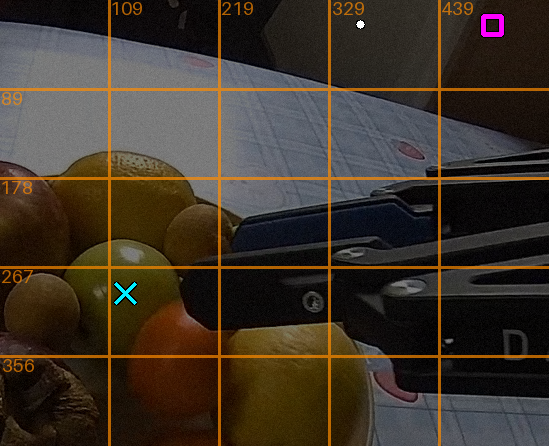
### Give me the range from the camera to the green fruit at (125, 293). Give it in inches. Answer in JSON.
{"value_in": 7.9}

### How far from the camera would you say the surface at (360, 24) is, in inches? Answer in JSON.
{"value_in": 49.4}

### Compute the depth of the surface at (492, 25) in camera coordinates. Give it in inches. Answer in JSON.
{"value_in": 25.6}

